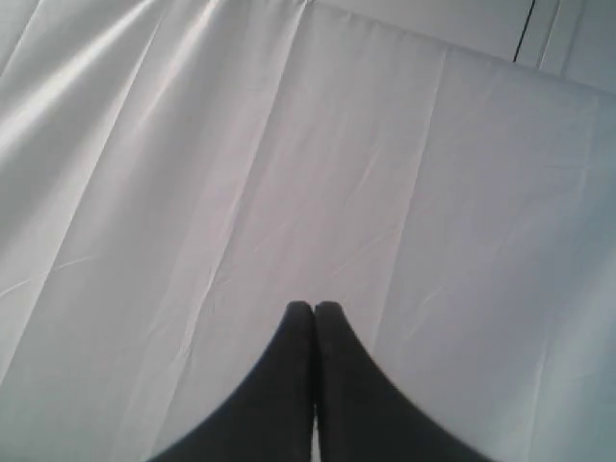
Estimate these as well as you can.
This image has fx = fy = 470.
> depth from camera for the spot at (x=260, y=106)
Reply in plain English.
It's roughly 31.5 inches from the lens.
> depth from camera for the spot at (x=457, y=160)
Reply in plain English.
It's roughly 31.4 inches from the lens.
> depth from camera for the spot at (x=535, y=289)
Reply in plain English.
It's roughly 30.1 inches from the lens.
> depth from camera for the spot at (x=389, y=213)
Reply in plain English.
It's roughly 30.5 inches from the lens.
